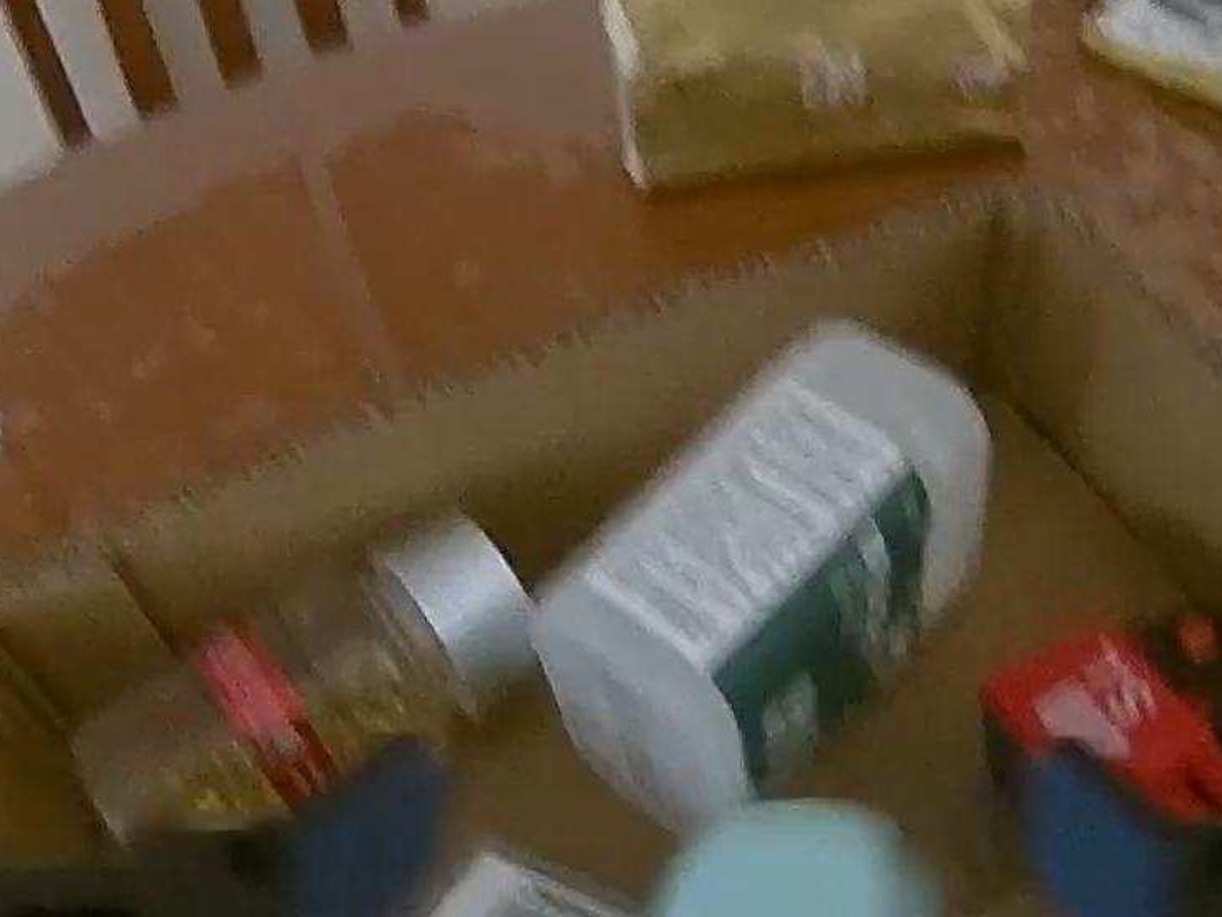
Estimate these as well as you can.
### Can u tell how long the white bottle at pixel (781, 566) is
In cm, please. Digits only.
9.8

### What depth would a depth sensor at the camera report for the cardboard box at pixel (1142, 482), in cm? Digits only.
26.7

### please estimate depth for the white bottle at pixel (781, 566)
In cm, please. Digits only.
20.2

